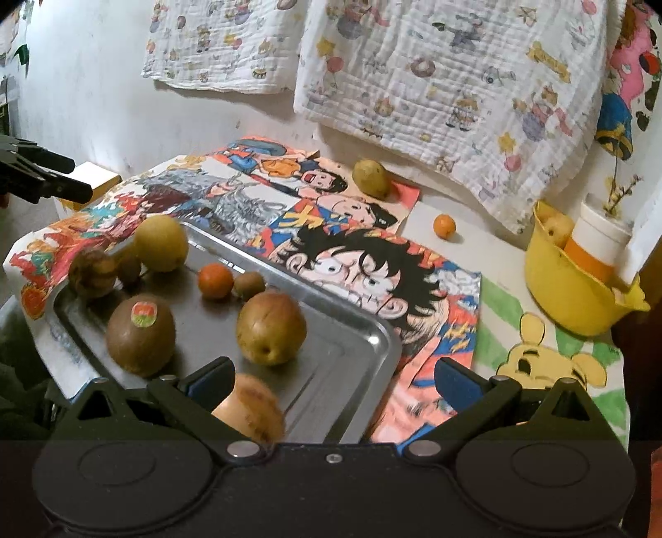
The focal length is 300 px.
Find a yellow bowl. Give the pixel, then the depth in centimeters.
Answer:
[571,289], 28.4 centimeters

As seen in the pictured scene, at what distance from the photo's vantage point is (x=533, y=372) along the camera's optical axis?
27.1 centimetres

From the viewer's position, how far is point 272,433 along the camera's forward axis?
157mm

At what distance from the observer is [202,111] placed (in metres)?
0.60

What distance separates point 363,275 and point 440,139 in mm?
260

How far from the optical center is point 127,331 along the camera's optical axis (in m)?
0.17

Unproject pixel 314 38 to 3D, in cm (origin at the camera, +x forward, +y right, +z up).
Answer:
(34.9, -3.0, 36.3)

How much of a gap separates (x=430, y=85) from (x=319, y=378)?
0.42 m

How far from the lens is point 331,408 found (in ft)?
0.71

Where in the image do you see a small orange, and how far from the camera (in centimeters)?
(445, 225), 41.6 centimeters

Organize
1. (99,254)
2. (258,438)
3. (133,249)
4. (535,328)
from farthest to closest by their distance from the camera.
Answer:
1. (535,328)
2. (133,249)
3. (99,254)
4. (258,438)

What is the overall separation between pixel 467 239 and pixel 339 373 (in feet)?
1.04

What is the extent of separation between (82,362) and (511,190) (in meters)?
0.54

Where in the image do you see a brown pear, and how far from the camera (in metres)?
(271,330), 0.202 metres

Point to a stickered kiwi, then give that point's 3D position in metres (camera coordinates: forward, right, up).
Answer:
(140, 331), at (0.174, -0.129, -0.031)

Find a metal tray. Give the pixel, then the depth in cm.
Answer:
(355,364), 24.8 cm

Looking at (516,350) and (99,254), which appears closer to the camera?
(99,254)

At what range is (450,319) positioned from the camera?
297 mm

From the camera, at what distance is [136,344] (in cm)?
17.1

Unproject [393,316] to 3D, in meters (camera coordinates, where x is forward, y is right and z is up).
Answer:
(0.300, 0.057, -0.031)

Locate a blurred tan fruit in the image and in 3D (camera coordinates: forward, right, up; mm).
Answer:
(252, 407), at (155, -45, -67)

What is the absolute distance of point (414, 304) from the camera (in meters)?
0.32

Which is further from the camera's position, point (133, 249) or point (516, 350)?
point (516, 350)
